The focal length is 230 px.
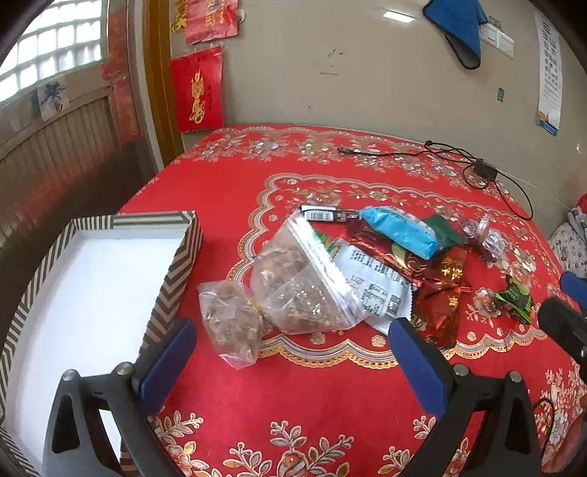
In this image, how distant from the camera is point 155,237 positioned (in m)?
0.232

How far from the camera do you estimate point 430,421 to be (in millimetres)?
107

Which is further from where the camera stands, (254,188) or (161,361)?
(254,188)

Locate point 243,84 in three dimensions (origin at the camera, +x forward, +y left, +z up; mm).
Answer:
(532, 138, 436)

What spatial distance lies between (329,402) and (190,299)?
0.142 m

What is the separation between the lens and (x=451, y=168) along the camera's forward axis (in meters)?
0.449

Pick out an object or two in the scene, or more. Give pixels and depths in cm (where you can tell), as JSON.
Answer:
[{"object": "white packet", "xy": [374, 283], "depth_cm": 17.4}, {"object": "adapter", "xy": [483, 171]}, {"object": "small clear bag", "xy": [230, 326]}, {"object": "red flowered cloth", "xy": [314, 407], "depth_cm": 12.5}, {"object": "striped box", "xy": [175, 272], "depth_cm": 17.1}, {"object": "blue packet", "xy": [400, 233], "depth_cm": 18.1}]

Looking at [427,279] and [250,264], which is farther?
[250,264]

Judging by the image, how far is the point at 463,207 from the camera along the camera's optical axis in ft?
1.049

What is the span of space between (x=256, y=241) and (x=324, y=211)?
8.7 cm

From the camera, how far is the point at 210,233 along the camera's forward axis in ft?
0.823

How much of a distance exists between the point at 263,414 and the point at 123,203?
0.623 m

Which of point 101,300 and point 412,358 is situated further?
point 101,300

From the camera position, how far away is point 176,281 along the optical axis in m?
0.171

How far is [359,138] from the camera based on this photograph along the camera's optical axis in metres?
0.521

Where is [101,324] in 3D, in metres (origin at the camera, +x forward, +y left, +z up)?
(0.151, 0.185, -0.079)

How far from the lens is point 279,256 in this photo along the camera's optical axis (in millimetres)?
162

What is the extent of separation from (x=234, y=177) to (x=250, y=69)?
40.0 centimetres
